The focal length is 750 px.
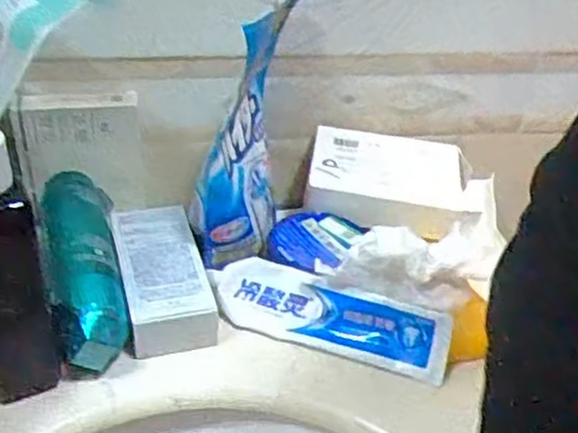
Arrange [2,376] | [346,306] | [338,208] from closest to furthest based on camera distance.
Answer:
[2,376], [346,306], [338,208]

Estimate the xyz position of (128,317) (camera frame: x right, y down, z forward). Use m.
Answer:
(-0.094, 0.060, 0.438)

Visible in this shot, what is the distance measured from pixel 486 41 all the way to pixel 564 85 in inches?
3.36

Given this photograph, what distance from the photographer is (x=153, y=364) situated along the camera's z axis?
446mm

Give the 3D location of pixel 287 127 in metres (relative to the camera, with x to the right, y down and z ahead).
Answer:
(-0.001, -0.069, 0.574)

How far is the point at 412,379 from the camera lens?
44.7 centimetres

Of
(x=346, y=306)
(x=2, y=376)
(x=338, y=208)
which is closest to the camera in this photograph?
(x=2, y=376)

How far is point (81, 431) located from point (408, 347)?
0.643 ft

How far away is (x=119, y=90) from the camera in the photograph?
52.9 centimetres

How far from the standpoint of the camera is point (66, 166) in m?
0.539

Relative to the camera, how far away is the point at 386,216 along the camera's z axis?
52.8cm

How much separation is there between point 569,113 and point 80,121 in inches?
15.09

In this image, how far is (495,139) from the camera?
606 millimetres

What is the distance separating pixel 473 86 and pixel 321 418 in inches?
11.16

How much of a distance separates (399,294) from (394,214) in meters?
0.086

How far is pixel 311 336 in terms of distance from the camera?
466 millimetres

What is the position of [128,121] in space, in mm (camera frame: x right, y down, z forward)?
(-114, -67, 529)

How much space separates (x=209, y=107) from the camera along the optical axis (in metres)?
0.552

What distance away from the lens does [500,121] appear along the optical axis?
0.597 metres

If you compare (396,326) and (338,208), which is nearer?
(396,326)

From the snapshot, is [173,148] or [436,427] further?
[173,148]

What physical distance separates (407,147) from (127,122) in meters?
0.208

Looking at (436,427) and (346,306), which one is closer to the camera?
(436,427)
